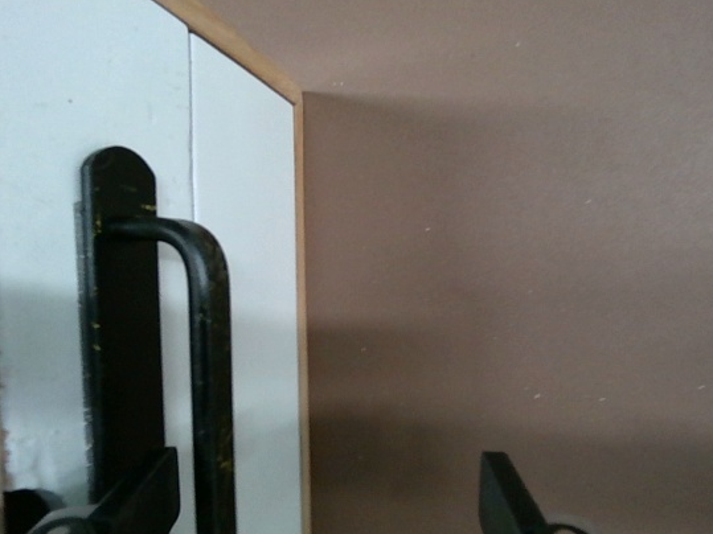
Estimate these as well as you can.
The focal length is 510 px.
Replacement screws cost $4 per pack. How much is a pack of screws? A pack of screws costs $4.
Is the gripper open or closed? The gripper is open, with its two fingers well apart.
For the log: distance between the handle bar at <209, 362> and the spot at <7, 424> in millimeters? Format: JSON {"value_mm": 48}
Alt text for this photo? Worn black handle on a white panel
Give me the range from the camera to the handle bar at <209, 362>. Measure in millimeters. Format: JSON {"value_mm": 139}
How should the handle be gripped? Close the fingers around its upright bar.
